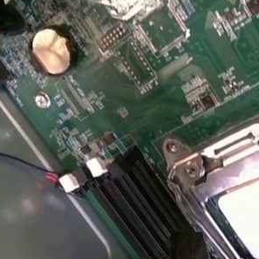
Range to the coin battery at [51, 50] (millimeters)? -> The coin battery at [51, 50] sits about 155 mm away.
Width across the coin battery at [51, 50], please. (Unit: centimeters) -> It measures about 2.2 cm.
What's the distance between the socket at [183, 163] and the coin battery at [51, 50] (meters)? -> Somewhere around 0.079 m.
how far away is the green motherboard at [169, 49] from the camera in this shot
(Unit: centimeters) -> That's 14.2 cm.
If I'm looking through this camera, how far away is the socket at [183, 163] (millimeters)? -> Close to 157 mm.
